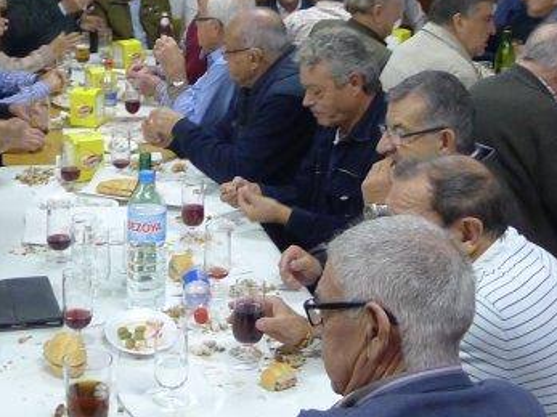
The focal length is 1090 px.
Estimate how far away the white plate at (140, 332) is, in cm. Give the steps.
Endpoints: (103, 329), (177, 329)
Real span: about 18.5 cm
Span in pixels = 177 - 103 = 74 px
Distance = focal length * real span / span in pixels = 1090 * 18.5 / 74 = 272.5 cm
